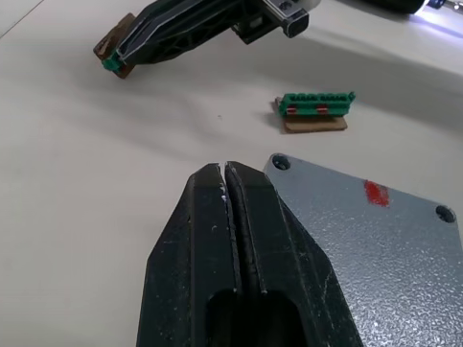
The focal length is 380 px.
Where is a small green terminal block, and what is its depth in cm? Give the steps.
Location: (303, 104)
Edges: (278, 105), (350, 104)
Size in the image = √((350 − 278)² + (105 − 104)²) = 72 px
Real size ≈ 4.7 cm
Distance from the camera = focal length × real size ÷ size in the image = 380 × 4.7 ÷ 72 = 24.8 cm
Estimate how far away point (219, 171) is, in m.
0.085
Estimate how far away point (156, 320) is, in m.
0.056
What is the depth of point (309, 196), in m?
0.142
